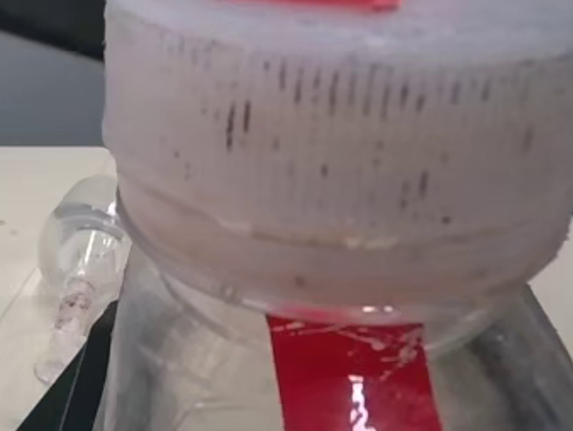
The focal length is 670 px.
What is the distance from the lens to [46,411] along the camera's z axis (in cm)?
6.7

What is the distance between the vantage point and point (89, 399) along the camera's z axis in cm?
6.7

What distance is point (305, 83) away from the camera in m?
0.06

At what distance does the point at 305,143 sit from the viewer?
62 millimetres

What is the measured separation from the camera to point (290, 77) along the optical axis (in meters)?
0.06

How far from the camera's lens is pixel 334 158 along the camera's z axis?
0.06 m

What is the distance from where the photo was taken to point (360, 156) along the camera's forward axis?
6.2 centimetres

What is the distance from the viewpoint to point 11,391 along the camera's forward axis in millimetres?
353
